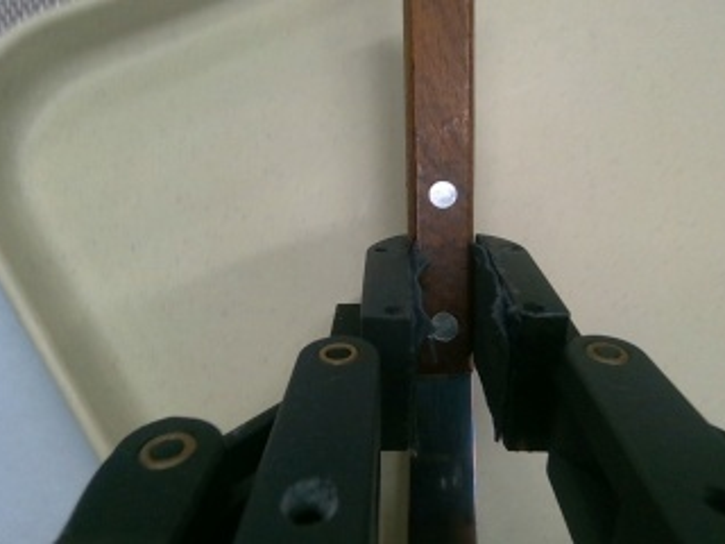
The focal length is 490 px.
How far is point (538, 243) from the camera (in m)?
0.131
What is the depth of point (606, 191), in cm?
13.8
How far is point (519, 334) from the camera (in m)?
0.073
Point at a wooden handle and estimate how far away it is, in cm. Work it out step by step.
Position in the image: (447, 100)
Opposite edges: (408, 187), (472, 187)
Size in pixels = 472 − 408 = 64 px
Actual size ≈ 1.2 cm
Distance from the camera = focal length × actual size ÷ size in pixels = 490 × 1.2 ÷ 64 = 9.2 cm
